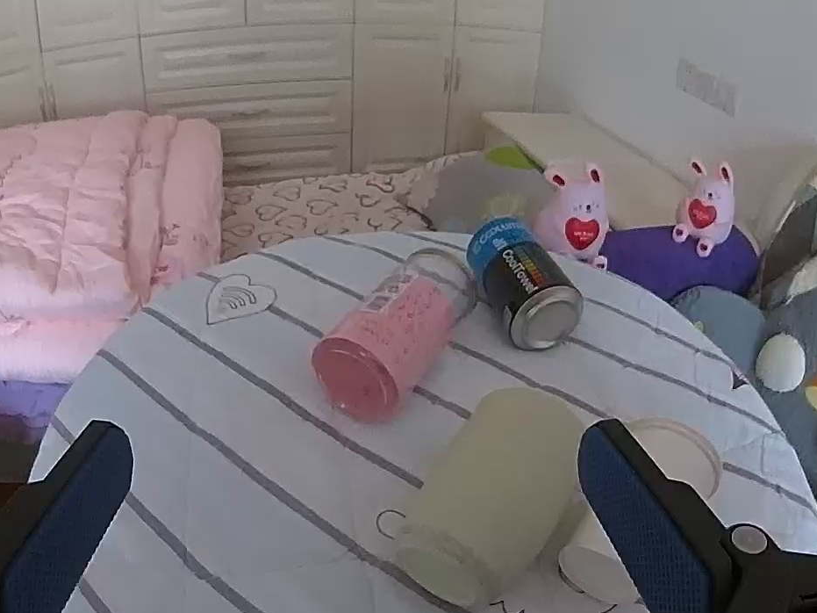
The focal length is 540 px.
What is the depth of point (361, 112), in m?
2.072
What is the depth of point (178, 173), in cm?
125.5
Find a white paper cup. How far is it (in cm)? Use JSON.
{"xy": [682, 453], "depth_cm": 24.7}
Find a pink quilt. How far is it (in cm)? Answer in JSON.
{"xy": [10, 251], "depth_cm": 82.0}
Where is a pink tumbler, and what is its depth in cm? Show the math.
Pixel: (380, 350)
Edges: (365, 299), (430, 364)
Span in pixels = √((430 − 365)² + (364 − 299)²) = 92 px
Real span ≈ 6.2 cm
Distance = focal length × real span / span in pixels = 540 × 6.2 / 92 = 36.4 cm
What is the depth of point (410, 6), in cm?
188.9
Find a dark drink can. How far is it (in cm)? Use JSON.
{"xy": [536, 303], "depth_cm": 39.5}
